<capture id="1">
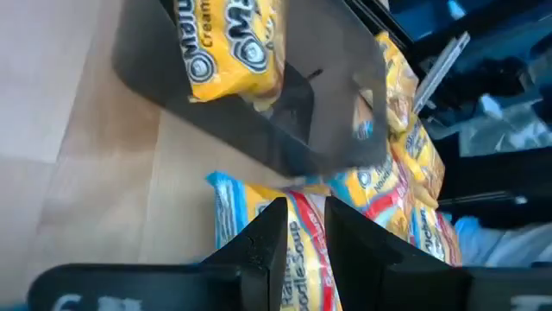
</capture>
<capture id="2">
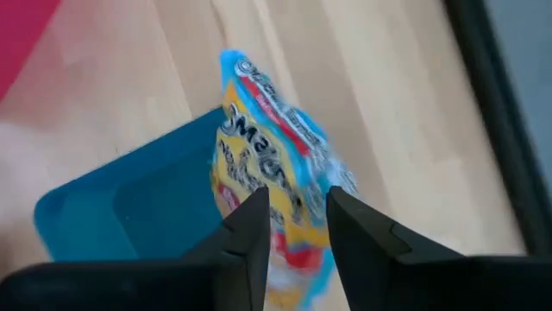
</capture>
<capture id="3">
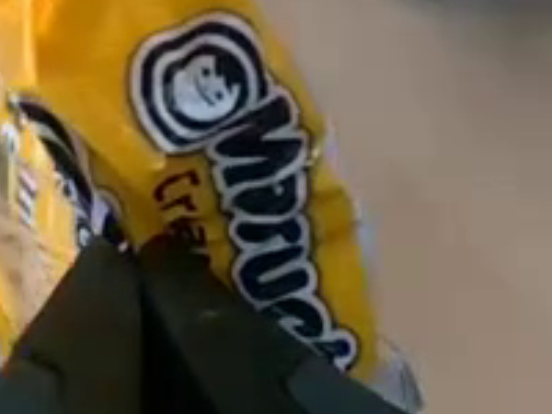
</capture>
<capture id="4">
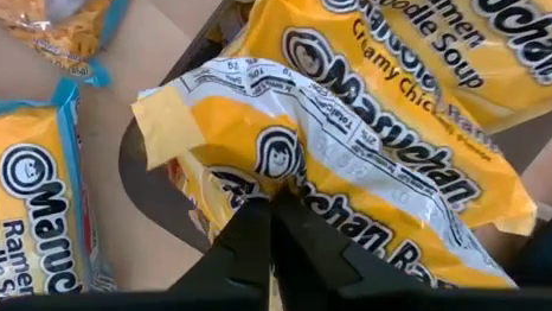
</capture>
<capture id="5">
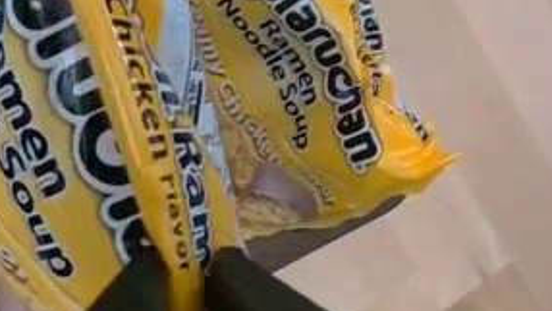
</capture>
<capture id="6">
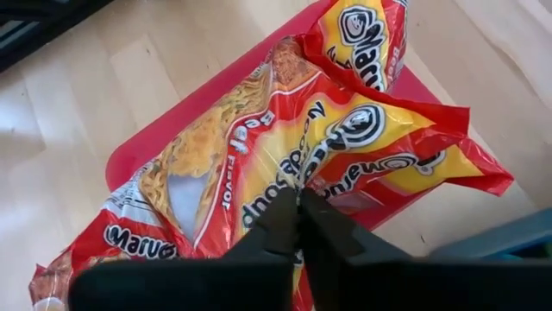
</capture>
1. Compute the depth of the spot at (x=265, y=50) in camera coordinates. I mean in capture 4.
~4.7 inches
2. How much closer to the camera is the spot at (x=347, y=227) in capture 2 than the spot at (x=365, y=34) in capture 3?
6.8 inches
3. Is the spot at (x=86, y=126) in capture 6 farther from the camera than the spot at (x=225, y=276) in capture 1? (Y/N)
Y
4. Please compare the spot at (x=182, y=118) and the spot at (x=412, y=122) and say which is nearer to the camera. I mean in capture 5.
The spot at (x=182, y=118)
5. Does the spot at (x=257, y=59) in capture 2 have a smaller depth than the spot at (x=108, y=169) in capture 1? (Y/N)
N
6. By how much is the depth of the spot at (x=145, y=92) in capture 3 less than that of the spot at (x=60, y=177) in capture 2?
6.0 inches
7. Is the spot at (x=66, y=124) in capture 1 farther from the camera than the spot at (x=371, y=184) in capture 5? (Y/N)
N
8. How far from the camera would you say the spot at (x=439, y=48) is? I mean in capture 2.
~9.6 inches
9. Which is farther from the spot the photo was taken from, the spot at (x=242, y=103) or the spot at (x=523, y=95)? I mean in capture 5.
The spot at (x=523, y=95)
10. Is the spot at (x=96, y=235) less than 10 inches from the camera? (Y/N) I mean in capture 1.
Y
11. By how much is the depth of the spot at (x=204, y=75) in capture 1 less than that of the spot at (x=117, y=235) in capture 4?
3.1 inches
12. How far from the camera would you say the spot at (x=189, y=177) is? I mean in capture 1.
~7.5 inches
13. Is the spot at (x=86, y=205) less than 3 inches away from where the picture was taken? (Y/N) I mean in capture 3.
N
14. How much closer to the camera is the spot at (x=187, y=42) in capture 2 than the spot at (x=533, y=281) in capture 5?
5.1 inches
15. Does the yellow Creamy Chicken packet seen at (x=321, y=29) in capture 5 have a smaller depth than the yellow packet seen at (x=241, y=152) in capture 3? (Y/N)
N
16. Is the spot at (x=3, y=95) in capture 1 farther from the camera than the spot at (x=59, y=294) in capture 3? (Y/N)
Y
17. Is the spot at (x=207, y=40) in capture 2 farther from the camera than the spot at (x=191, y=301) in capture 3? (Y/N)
Y
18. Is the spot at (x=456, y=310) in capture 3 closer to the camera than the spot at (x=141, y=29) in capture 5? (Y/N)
N
